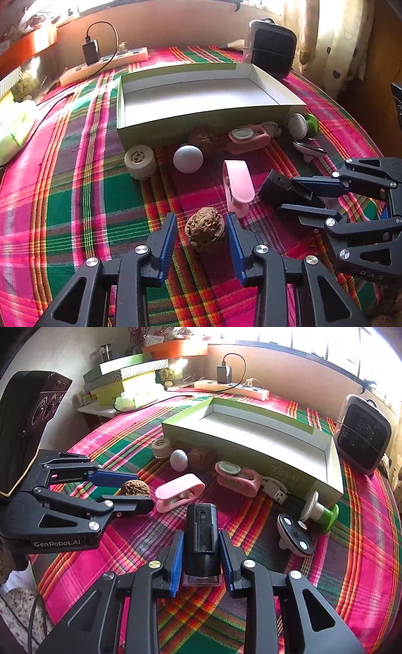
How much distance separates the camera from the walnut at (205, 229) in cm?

9.8 centimetres

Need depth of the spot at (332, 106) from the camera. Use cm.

30.1 centimetres

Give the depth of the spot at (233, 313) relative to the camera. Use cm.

8.2 centimetres

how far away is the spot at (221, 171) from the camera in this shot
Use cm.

15.9 centimetres

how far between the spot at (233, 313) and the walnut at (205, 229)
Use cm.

6.9 centimetres

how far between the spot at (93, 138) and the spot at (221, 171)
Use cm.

15.7 centimetres

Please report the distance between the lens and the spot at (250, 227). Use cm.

12.5 centimetres

